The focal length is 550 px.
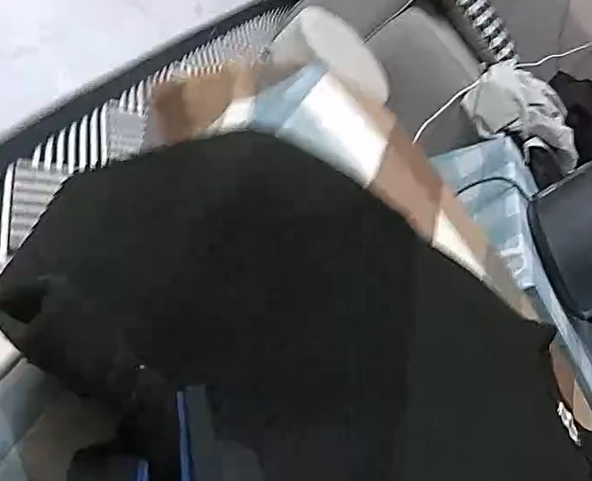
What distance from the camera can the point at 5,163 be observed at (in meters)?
0.787

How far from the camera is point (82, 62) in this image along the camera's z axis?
108.2 centimetres

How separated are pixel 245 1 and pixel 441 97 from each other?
73.5cm

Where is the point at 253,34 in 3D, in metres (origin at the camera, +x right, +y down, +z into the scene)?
(-0.110, -0.654, 1.677)

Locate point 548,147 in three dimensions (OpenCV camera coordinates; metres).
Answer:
(0.771, -0.275, 1.527)

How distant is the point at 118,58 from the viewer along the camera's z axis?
117.1cm

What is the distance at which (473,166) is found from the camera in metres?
1.495

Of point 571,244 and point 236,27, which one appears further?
point 236,27

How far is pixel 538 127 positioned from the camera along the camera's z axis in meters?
1.523

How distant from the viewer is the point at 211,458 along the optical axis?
0.284 ft

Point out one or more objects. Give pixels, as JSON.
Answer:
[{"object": "counter", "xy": [428, 182]}, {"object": "black garment", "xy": [268, 279]}]

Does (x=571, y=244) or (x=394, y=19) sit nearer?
(x=571, y=244)

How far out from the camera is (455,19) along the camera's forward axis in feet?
5.752

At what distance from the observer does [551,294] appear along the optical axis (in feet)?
3.738

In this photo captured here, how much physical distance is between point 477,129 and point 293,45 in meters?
0.615

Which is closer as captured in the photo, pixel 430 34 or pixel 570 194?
pixel 570 194

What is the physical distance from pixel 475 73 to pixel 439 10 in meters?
0.283

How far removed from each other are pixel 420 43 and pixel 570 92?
2.331 feet
